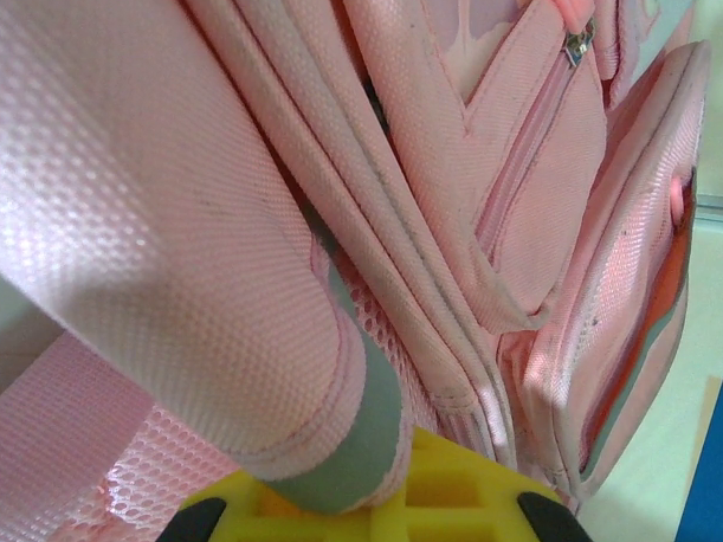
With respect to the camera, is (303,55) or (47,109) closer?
(47,109)

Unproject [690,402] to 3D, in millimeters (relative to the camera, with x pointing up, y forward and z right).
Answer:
(-176, 613, 440)

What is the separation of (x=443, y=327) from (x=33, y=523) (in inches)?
3.45

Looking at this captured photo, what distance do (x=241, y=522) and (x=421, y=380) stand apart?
0.06 meters

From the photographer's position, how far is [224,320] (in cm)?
5.1

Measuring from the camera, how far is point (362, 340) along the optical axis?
0.06 meters

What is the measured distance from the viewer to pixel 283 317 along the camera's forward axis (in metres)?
0.06

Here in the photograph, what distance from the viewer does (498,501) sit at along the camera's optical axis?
61mm

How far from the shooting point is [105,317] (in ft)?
0.16

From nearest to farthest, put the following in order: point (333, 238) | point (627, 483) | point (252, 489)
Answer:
point (252, 489), point (333, 238), point (627, 483)

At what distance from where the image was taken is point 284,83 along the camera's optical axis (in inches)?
2.73

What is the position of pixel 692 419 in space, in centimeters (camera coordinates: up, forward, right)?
(-19.6, 60.4, 43.7)

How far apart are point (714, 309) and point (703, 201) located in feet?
0.54

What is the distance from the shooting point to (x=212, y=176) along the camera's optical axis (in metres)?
0.05

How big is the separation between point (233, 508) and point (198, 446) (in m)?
0.04

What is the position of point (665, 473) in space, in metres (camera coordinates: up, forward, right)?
(-0.263, 0.594, 0.394)

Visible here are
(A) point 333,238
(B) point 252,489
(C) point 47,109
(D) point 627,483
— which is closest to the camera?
(C) point 47,109

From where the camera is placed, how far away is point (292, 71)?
0.07 metres

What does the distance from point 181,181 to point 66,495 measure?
73mm

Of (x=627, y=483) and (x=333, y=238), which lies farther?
(x=627, y=483)

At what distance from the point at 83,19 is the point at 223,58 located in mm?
22

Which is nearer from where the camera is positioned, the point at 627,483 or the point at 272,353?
the point at 272,353

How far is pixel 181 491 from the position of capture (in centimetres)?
9.6
